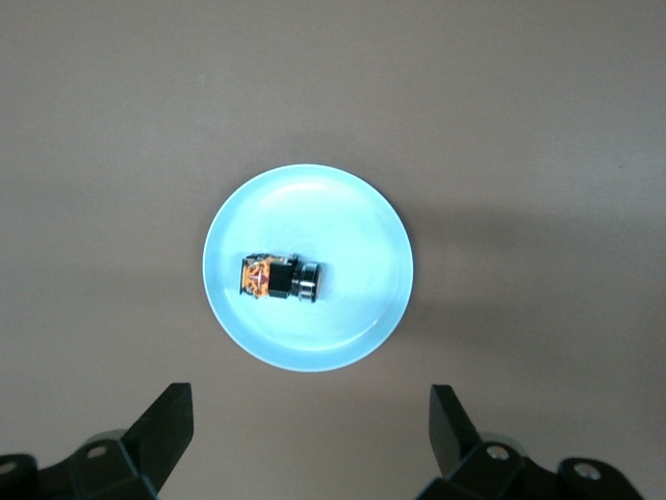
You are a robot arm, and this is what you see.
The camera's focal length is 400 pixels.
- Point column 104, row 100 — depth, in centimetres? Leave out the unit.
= 35.7
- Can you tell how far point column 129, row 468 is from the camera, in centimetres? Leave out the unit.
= 9.6
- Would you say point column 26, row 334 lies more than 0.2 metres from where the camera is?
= Yes
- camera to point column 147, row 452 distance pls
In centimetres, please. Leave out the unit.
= 11.6
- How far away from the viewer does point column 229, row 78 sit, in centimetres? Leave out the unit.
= 34.8
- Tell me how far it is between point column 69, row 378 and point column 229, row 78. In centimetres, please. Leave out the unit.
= 33.5
